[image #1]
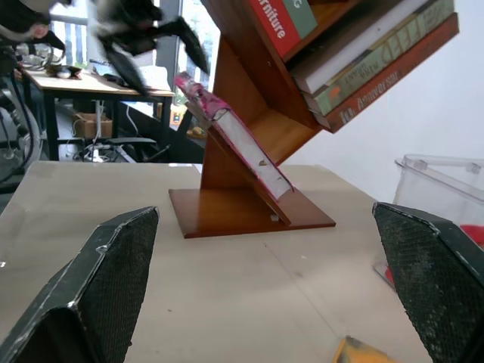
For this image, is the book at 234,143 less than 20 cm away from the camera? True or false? False.
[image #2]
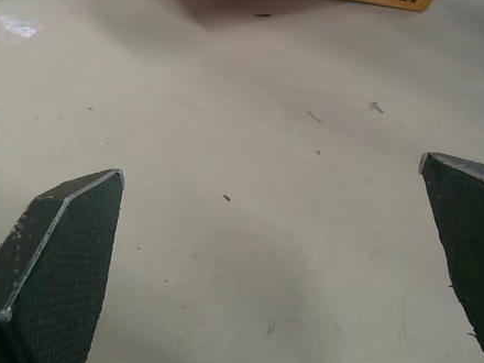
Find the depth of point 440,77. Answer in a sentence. In this image, the depth of point 440,77 is roughly 24.3 cm.
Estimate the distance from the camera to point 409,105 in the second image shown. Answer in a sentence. Looking through the camera, point 409,105 in the second image shown is about 21.9 cm away.
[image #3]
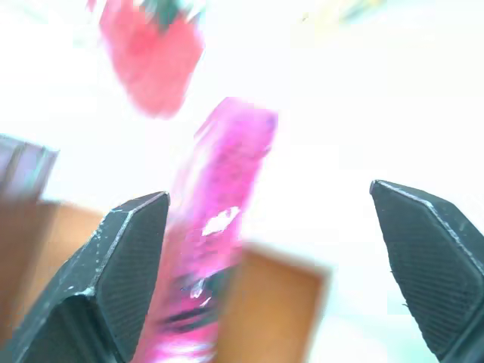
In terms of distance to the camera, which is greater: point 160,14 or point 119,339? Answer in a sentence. Between point 160,14 and point 119,339, the one lying at greater depth is point 160,14.
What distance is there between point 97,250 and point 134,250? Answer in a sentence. From point 97,250 to point 134,250 it is 1.0 cm.
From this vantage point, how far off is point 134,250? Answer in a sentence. The photo places point 134,250 at a depth of 7.3 cm.
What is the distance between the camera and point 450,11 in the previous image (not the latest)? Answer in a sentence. The z-distance from the camera to point 450,11 in the previous image (not the latest) is 30.2 cm.
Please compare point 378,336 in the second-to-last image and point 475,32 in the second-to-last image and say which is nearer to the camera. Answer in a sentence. The nearer to the camera, of point 378,336 in the second-to-last image and point 475,32 in the second-to-last image, is point 378,336 in the second-to-last image.
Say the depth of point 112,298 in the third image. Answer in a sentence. The camera is separated from point 112,298 in the third image by 6.3 cm.
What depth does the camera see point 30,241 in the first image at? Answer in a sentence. Point 30,241 in the first image has a depth from the camera of 41.1 cm.
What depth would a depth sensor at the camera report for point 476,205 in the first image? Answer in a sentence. The distance from the camera to point 476,205 in the first image is 31.7 cm.
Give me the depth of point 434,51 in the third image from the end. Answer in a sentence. Point 434,51 in the third image from the end sits 42.5 cm from the camera.
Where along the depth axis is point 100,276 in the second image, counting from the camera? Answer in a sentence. From where the picture was taken, point 100,276 in the second image is about 8.7 cm away.
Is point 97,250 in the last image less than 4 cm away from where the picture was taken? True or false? False.
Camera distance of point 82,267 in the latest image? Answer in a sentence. Point 82,267 in the latest image lies at roughly 6.1 cm from the camera.
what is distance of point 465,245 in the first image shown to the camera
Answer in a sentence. The estimated depth of point 465,245 in the first image shown from the camera is 6.7 cm.
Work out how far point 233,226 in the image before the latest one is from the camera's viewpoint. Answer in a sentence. In camera coordinates, point 233,226 in the image before the latest one has a depth of 15.5 cm.
